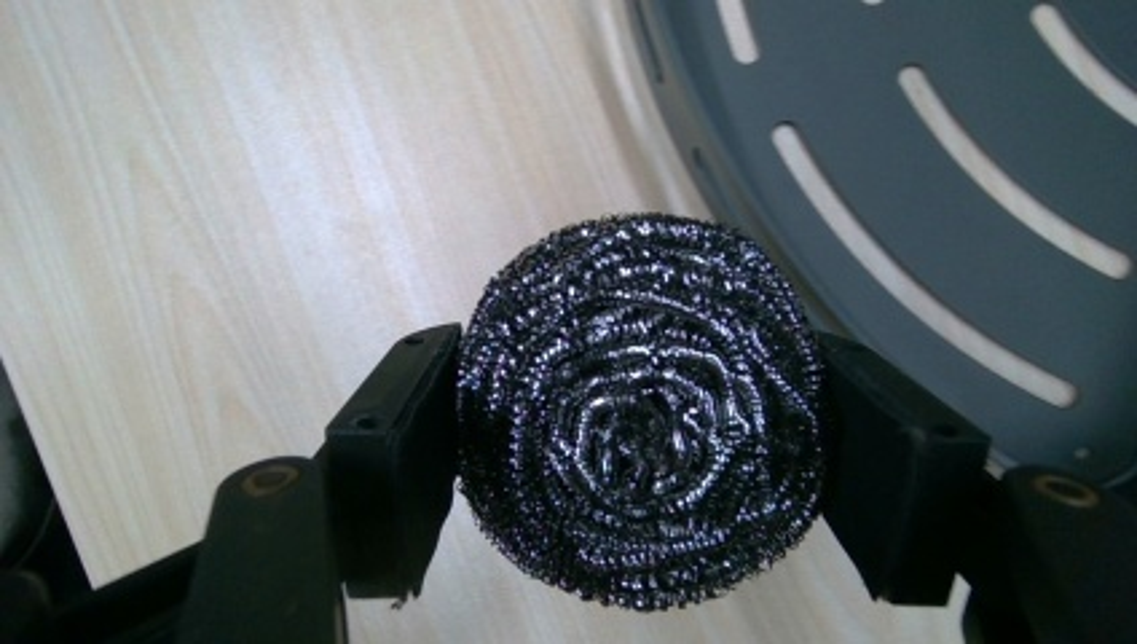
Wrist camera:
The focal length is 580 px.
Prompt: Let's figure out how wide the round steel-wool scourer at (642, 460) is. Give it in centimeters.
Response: Something like 4.5 cm.

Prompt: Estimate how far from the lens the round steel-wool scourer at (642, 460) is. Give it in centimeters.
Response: I'd estimate 6.6 cm.

